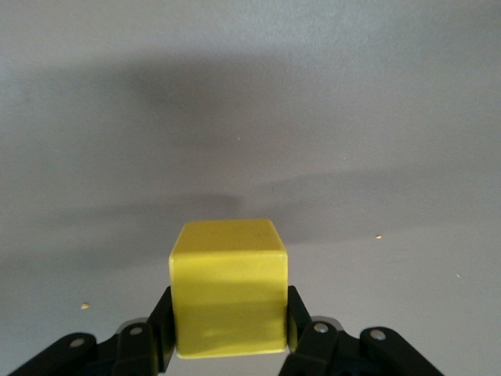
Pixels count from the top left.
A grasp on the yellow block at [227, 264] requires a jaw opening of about 5cm.
